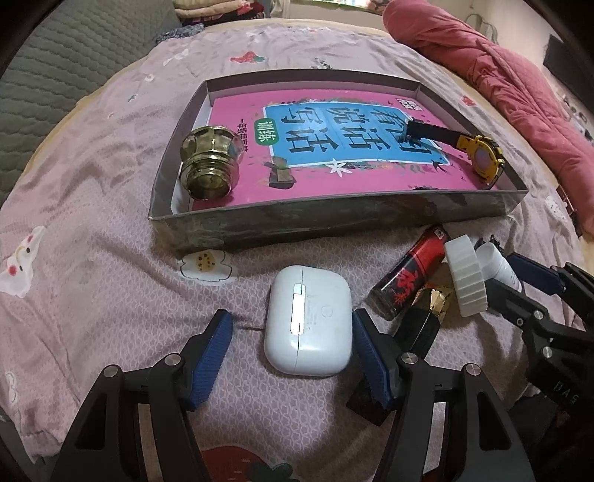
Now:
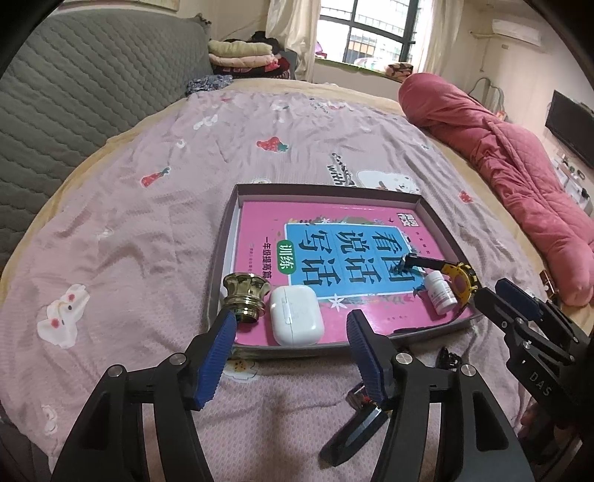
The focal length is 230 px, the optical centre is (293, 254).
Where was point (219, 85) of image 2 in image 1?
[190, 32]
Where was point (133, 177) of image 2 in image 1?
[100, 117]
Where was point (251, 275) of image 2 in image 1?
[215, 127]
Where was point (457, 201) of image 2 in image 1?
[460, 103]
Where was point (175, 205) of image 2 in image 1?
[141, 119]
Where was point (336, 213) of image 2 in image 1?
[324, 95]
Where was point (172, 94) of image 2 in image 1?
[140, 50]
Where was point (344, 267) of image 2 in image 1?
[341, 135]
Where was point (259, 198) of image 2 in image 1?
[232, 91]
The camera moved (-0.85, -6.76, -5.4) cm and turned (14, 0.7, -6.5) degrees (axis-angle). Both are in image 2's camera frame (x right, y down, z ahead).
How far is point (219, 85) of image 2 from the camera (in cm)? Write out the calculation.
In image 1: (190, 32)
Lens distortion: too large to triangulate
Depth ≈ 101.2 cm
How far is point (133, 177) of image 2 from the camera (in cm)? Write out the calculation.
In image 1: (100, 117)
Lens distortion: too large to triangulate
Depth ≈ 33.9 cm
